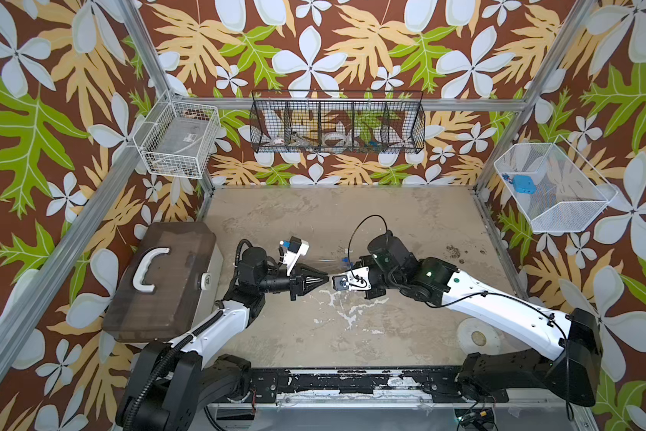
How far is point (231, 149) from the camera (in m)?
1.122
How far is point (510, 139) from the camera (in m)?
1.054
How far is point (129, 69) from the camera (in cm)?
78.0
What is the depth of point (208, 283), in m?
0.812
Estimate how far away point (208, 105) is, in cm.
92.2
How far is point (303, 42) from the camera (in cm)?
81.2
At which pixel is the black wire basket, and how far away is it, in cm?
(287, 122), 98.8 cm
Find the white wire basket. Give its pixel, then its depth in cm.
(177, 139), 87.2 cm
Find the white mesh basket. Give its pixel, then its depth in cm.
(558, 191), 82.3 cm
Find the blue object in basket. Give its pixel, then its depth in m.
(522, 184), 0.871 m
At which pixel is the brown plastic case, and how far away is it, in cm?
(168, 264), 77.8 cm
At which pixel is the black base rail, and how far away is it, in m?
(277, 385), 0.760 m
